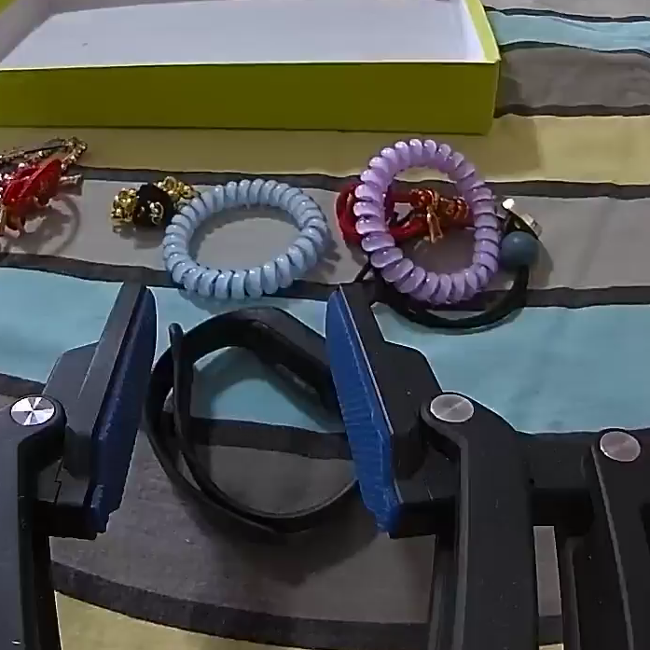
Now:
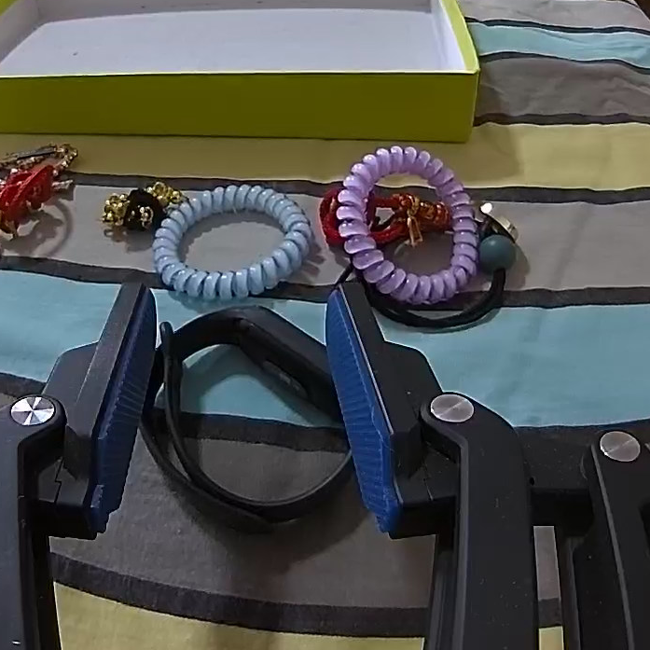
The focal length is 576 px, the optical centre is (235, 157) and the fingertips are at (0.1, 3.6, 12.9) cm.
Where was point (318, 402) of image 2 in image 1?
[331, 406]
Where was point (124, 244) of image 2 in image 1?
[133, 241]
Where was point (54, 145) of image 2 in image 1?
[62, 139]
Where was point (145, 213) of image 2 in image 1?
[155, 208]
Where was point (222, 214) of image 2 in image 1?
[235, 210]
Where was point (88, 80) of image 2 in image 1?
[97, 72]
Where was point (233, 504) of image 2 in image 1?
[244, 516]
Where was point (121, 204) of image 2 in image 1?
[131, 200]
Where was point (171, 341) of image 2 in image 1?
[181, 343]
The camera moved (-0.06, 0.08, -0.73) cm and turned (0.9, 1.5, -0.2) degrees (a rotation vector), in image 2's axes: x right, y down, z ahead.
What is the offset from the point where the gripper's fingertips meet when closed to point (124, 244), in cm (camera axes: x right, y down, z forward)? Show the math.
In image 1: (133, 241)
Lens distortion: small
Corrected for the turn = (133, 241) rotated by (-0.9, -1.5, 0.2) degrees = (117, 250)
Parallax in x = 117 - 124 = -7 px, too small to triangulate
Depth: about 20.9 cm
Right of the camera = (x - centre x) * depth / focal length = (124 - 235) * 20.9 / 576 = -4.0 cm
Down from the camera = (y - centre y) * depth / focal length = (244 - 157) * 20.9 / 576 = 3.2 cm
Offset = (right, down, depth) - fingertips = (-4.0, 3.2, 20.9) - (0.1, 3.6, 12.9) = (-4.1, -0.4, 8.0) cm
Would closing now pinch that exact spot? no
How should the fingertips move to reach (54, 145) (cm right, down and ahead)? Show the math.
In image 1: (62, 139)
Lens distortion: small
Corrected for the turn = (62, 139) rotated by (-0.9, -1.5, 0.2) degrees = (46, 147)
Parallax in x = 46 - 54 = -8 px, too small to triangulate
Depth: about 25.1 cm
Right of the camera: about -8.2 cm
Down from the camera: about -0.5 cm
Offset = (right, down, depth) - fingertips = (-8.2, -0.5, 25.1) - (0.1, 3.6, 12.9) = (-8.3, -4.1, 12.2) cm
Would closing now pinch that exact spot? no
